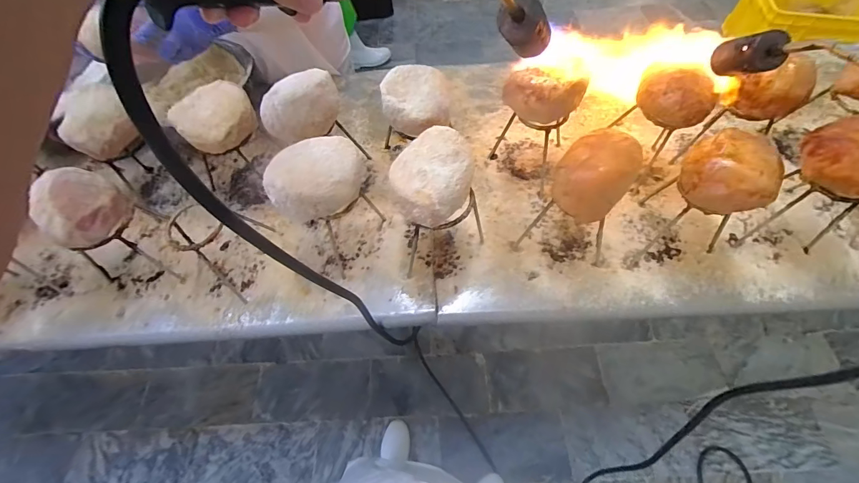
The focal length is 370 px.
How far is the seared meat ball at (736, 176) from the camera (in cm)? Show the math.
Edges: (677, 174), (784, 174)
True size ≈ 15.2 cm
Size in pixels = 784 - 677 = 107 px
Depth = focal length · true size / size in pixels = 370 · 15.2 / 107 = 52.6 cm
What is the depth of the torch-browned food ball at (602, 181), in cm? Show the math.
Edges: (627, 133), (564, 212)
True size ≈ 14.6 cm
Size in pixels = √((627 - 564)² + (212 - 133)²) = 101 px
Depth = focal length · true size / size in pixels = 370 · 14.6 / 101 = 53.5 cm
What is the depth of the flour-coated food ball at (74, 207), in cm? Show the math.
Edges: (29, 207), (133, 207)
True size ≈ 16.3 cm
Size in pixels = 133 - 29 = 104 px
Depth = focal length · true size / size in pixels = 370 · 16.3 / 104 = 58.0 cm
